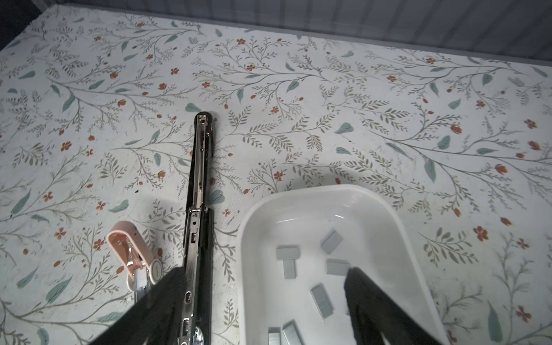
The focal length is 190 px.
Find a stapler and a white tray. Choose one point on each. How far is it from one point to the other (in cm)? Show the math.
Stapler: pixel (198, 191), depth ≈ 24.9 cm
White tray: pixel (301, 194), depth ≈ 20.6 cm
Difference in the image plane ≈ 12.4 cm
Depth difference = 24.9 − 20.6 = 4.3 cm
Total distance = √(difference in the image plane² + depth difference²) = √(12.4² + 4.3²) = 13.1 cm
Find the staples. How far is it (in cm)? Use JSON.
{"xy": [320, 300], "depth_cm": 21.5}
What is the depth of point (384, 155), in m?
0.291
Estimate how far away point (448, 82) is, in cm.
34.4
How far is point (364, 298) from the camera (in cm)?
7.7
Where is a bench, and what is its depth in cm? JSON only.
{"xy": [328, 104], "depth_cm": 33.3}
